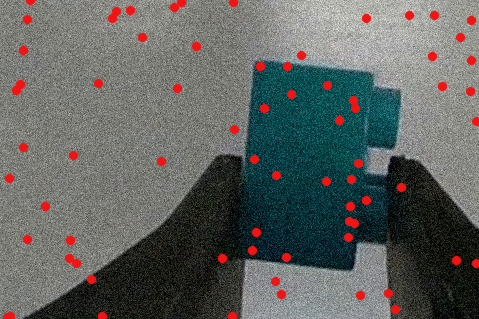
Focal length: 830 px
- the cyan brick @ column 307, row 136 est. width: 2.1 cm
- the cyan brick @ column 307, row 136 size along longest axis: 3.2 cm
